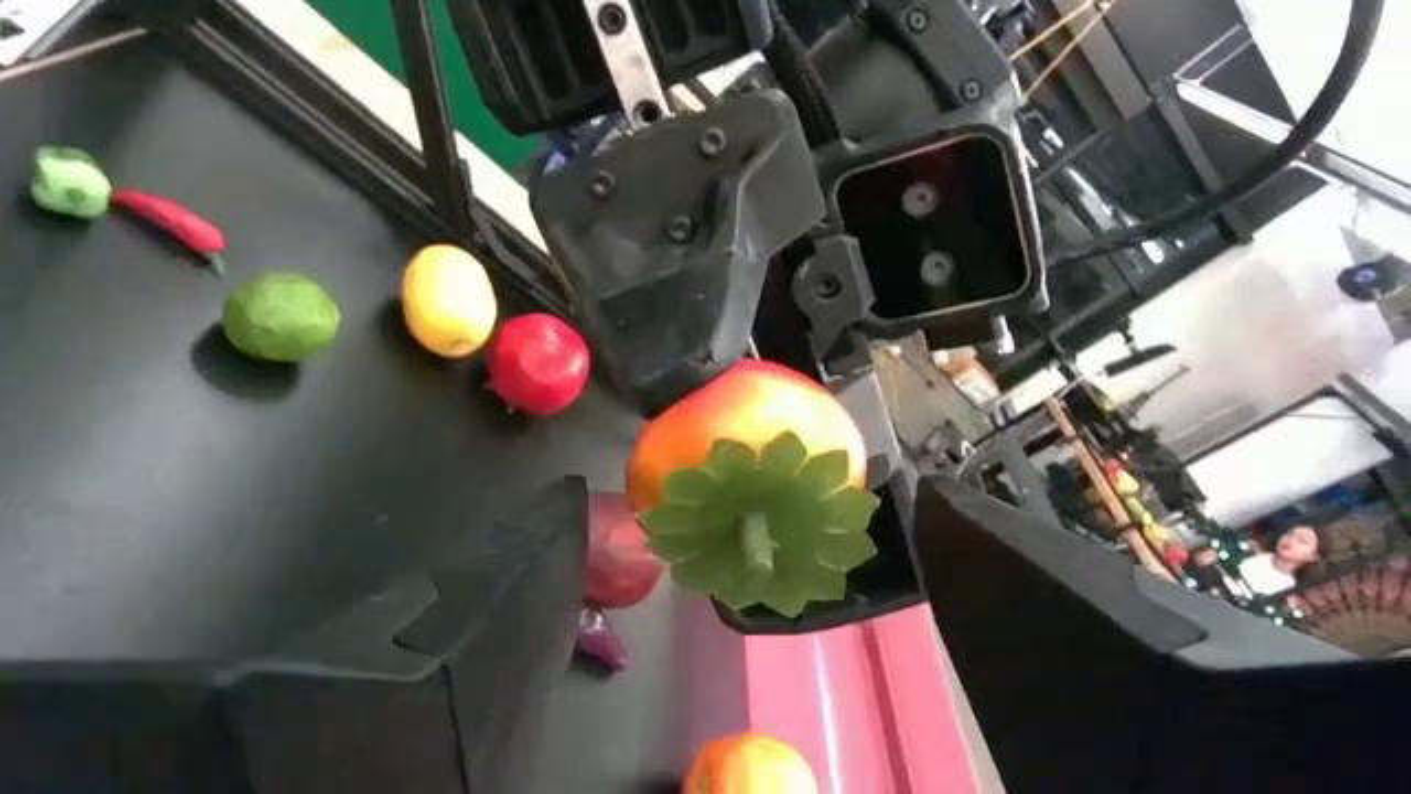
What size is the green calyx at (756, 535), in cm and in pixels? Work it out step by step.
True span ≈ 2.5 cm
Opposite edges: (684, 587), (848, 470)
Span in pixels = sqrt((848 - 684)^2 + (587 - 470)^2) = 201 px
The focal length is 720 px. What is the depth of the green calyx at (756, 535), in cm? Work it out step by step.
Distance from the camera = focal length * true span / span in pixels = 720 * 2.5 / 201 = 9.0 cm
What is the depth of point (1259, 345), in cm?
464.5
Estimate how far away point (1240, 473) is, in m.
4.30
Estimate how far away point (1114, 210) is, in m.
4.96
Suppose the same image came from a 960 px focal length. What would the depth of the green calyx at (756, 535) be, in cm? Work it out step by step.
Distance from the camera = focal length * true span / span in pixels = 960 * 2.5 / 201 = 11.9 cm
